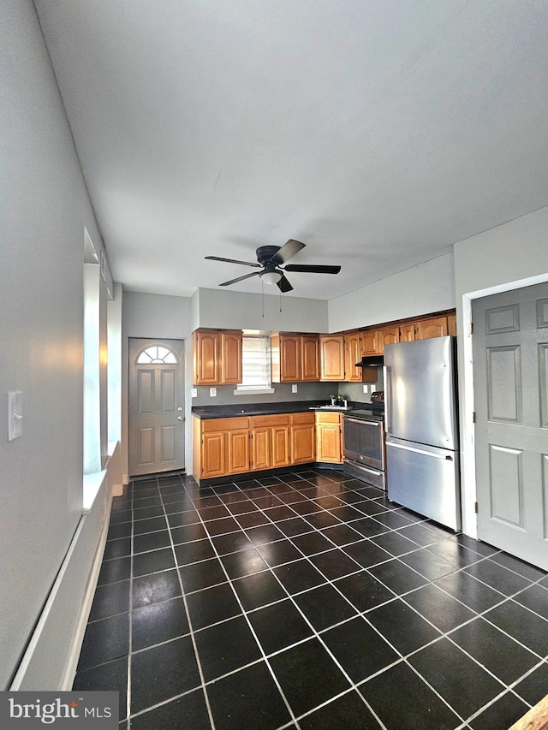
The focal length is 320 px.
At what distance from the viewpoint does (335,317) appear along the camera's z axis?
202 inches

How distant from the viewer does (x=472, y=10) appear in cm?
107

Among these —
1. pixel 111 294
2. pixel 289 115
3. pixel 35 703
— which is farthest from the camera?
pixel 111 294

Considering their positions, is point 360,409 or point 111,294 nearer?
point 111,294

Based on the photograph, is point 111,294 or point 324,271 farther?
point 111,294

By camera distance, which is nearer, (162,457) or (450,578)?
(450,578)

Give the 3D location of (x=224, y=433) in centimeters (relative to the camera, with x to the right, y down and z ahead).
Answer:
(-69, 95, 444)

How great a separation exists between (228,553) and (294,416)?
2499mm

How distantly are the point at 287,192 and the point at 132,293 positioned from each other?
3249 millimetres

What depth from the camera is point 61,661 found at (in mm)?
1369

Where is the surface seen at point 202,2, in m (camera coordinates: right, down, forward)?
(-0.23, -1.17, 1.03)

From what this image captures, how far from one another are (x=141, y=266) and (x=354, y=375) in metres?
3.30

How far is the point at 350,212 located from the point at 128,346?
354 cm

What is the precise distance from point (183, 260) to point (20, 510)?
2893 mm

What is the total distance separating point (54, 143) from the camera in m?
1.34

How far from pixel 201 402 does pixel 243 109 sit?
394 centimetres

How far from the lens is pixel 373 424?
4.15 metres

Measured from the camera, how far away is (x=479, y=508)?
9.26ft

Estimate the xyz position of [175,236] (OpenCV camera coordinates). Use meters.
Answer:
(-0.87, -1.14, 2.83)

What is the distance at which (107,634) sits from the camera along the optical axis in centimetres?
180

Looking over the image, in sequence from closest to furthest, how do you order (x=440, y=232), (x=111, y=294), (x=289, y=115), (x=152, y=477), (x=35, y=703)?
(x=35, y=703), (x=289, y=115), (x=440, y=232), (x=111, y=294), (x=152, y=477)

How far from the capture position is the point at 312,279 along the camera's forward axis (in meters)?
4.08

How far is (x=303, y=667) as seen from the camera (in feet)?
5.23
